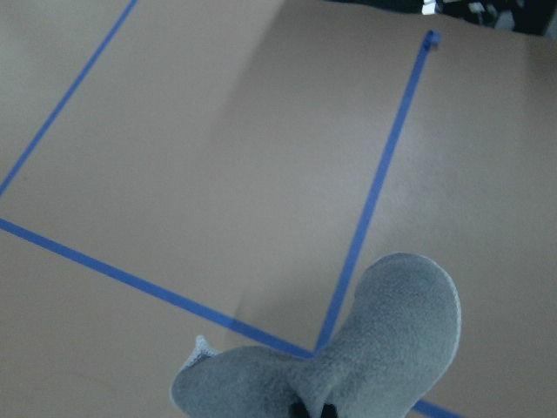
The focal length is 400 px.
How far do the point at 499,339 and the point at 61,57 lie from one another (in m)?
0.577

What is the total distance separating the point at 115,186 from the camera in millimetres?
425

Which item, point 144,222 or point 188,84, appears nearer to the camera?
point 144,222

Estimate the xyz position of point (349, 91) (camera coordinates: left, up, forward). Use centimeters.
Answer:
(-7.4, 12.4, 42.8)

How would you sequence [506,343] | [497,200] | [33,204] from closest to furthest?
[506,343], [497,200], [33,204]

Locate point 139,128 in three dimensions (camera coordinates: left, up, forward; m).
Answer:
(0.157, 0.089, 0.452)

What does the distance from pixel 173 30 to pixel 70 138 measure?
182 millimetres

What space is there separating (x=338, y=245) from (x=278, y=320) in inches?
3.37

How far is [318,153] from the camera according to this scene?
404 mm

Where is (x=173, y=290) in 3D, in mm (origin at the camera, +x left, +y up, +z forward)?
(98, -76, 371)

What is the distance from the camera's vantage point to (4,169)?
0.457 m

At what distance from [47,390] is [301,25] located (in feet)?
1.499

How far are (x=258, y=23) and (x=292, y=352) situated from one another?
0.376 meters

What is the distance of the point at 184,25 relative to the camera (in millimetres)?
505

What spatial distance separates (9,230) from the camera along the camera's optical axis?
42.3 centimetres

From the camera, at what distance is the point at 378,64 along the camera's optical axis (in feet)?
1.429

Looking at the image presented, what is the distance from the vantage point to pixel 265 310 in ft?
1.155

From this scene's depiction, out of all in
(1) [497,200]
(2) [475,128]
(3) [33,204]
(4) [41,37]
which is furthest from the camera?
(4) [41,37]

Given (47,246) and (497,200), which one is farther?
(47,246)

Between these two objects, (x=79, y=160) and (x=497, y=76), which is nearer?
(x=497, y=76)

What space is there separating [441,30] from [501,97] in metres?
0.106

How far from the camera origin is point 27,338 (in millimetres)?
373

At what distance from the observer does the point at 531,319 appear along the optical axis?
318mm
